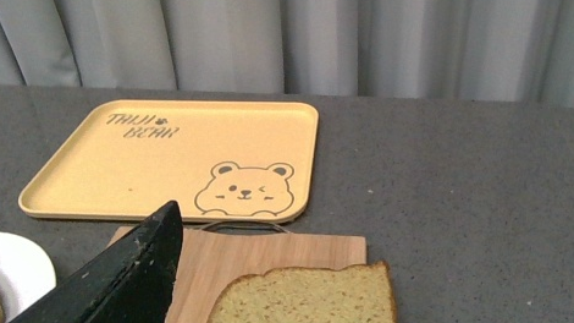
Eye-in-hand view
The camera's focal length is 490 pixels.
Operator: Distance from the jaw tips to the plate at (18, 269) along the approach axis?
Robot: ~0.210 m
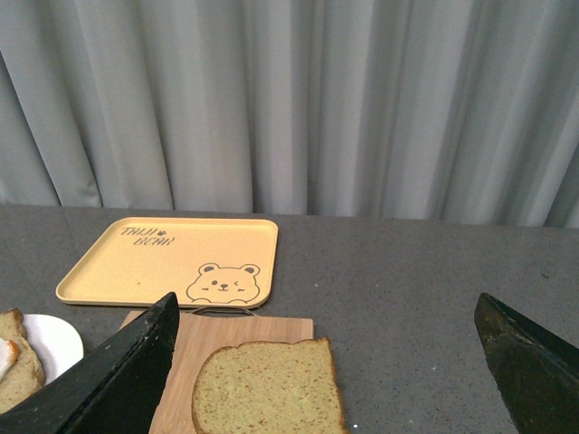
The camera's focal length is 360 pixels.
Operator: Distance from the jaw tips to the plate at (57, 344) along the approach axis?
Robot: ~0.208 m
